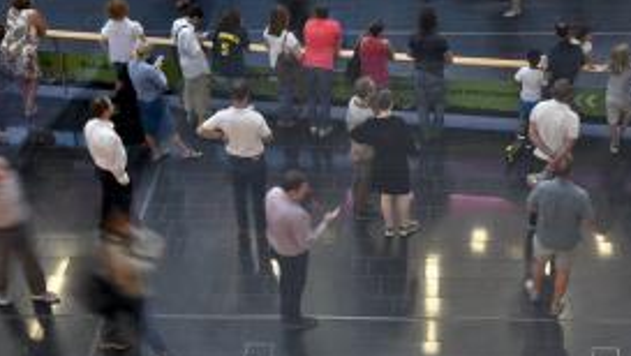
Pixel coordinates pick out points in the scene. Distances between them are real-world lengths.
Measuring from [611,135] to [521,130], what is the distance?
835 millimetres

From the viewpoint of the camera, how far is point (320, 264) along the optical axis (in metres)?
8.47

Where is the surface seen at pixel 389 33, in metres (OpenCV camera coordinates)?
(0.89, -1.75, 12.40)

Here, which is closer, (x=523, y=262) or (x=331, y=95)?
(x=523, y=262)

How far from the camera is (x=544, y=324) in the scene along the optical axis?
7750 mm

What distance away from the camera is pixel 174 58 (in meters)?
10.8

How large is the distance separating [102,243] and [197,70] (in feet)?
9.85

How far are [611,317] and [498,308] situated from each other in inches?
32.9

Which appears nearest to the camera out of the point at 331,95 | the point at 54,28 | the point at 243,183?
the point at 243,183

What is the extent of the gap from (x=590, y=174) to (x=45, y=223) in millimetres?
4923

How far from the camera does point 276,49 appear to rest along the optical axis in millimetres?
9877

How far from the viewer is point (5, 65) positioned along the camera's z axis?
1042 cm

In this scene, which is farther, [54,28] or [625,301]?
[54,28]

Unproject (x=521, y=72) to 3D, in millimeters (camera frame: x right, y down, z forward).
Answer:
(1861, -952, 9300)

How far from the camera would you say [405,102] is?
10.5 metres

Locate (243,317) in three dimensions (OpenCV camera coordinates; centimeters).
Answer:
(-54, 106, 797)

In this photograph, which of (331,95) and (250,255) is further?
(331,95)

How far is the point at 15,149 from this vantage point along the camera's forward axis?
1025cm

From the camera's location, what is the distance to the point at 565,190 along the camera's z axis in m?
7.11

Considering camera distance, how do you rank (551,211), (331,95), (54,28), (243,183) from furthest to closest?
(54,28) → (331,95) → (243,183) → (551,211)

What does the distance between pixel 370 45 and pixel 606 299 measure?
318 cm

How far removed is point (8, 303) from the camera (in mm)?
8143

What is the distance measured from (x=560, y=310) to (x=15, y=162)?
5.34 metres
